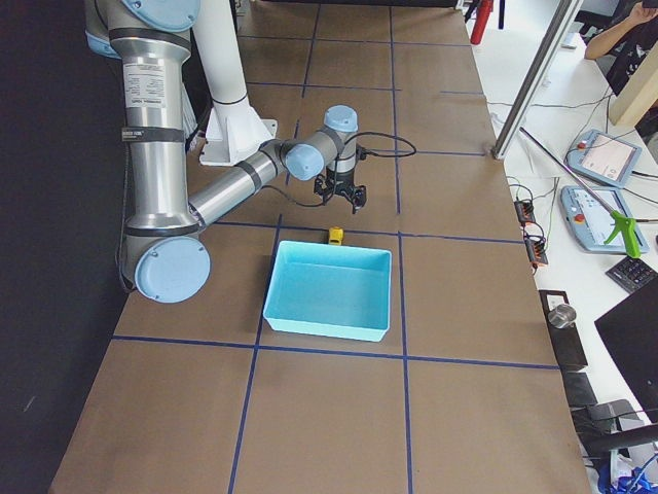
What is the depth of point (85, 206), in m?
1.014
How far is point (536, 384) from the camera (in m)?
0.968
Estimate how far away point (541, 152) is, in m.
1.583
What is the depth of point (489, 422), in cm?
91.6
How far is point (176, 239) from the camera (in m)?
0.605
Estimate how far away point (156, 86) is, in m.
0.575
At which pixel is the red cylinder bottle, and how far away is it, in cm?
(483, 15), 201.1 cm
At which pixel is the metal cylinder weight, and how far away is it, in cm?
(563, 315), 109.2 cm
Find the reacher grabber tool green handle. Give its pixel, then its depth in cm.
(619, 218), 125.9 cm
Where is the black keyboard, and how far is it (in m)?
(628, 273), 1.261 m
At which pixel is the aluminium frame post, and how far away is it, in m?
(562, 18), 1.025 m
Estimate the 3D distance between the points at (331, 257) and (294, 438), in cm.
49.4
